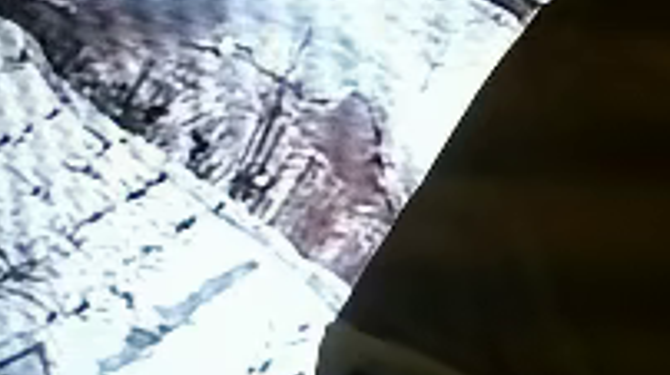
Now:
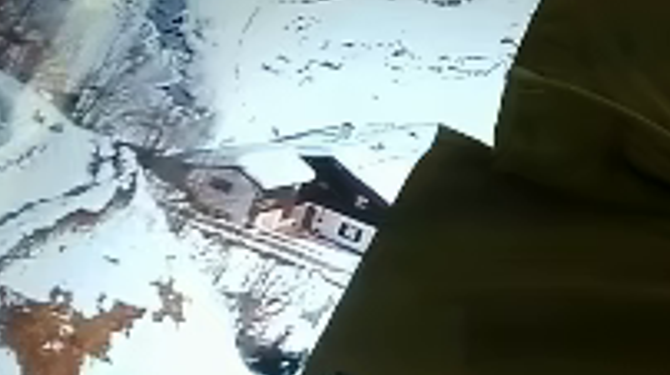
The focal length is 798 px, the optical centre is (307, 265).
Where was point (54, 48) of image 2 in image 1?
out of view
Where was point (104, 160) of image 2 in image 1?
out of view
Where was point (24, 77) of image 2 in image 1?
out of view
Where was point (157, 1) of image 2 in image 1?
out of view
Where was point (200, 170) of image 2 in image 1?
out of view
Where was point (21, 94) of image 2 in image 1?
out of view
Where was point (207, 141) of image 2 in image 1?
out of view
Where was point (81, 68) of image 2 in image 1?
out of view
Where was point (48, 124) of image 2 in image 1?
out of view
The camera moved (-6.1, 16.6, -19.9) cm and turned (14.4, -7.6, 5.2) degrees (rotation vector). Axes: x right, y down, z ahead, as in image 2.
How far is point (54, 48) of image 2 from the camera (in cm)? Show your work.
Match in image 1: out of view, so can't triangulate
Depth ≈ 50.0 cm
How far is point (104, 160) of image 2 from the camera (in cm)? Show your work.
Match in image 1: out of view, so can't triangulate
Depth ≈ 46.8 cm
